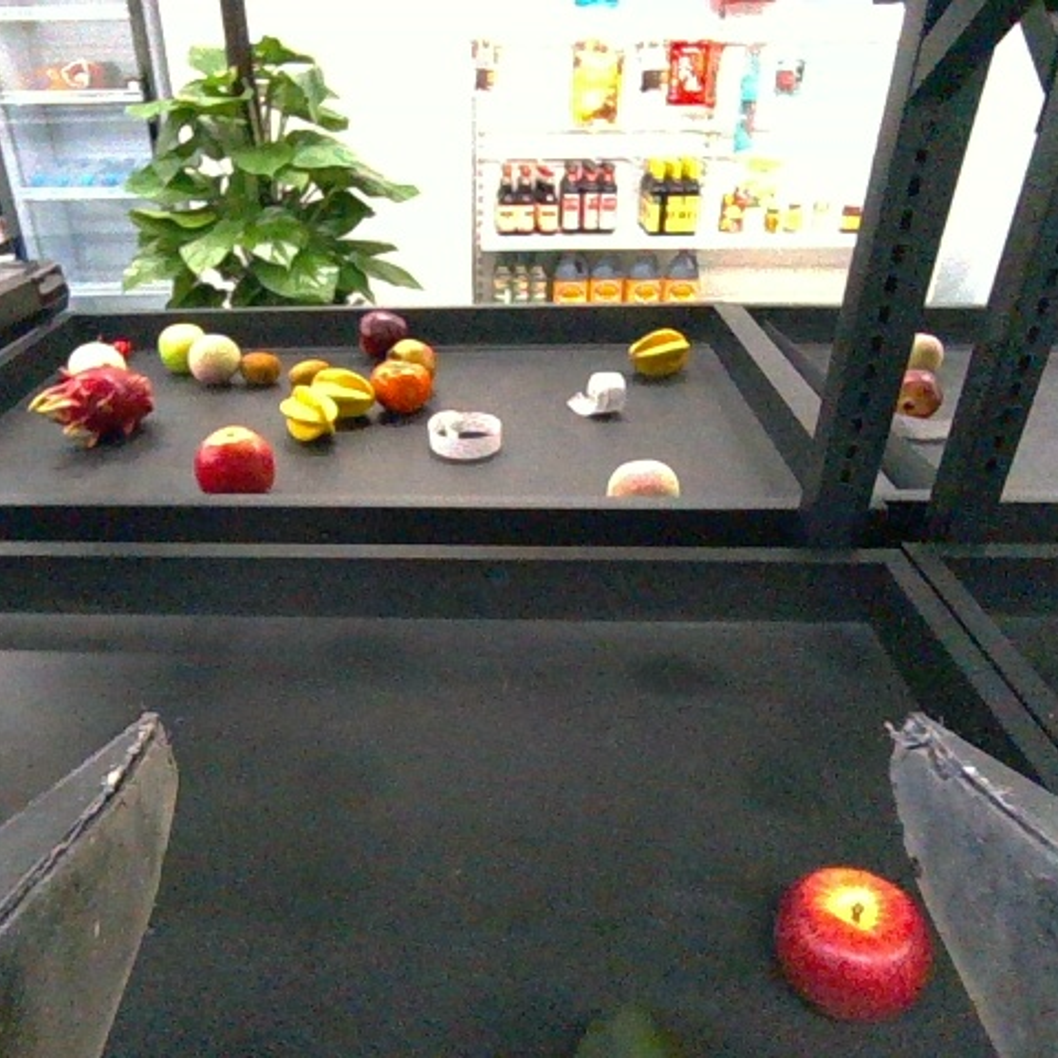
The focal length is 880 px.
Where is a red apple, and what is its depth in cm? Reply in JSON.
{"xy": [234, 461], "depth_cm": 100.2}
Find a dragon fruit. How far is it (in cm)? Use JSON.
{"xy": [98, 404], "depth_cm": 113.4}
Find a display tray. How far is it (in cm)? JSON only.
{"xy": [730, 452], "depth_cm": 112.8}
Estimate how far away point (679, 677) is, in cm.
75.1
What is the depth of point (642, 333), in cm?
149.7
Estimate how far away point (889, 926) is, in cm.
47.1
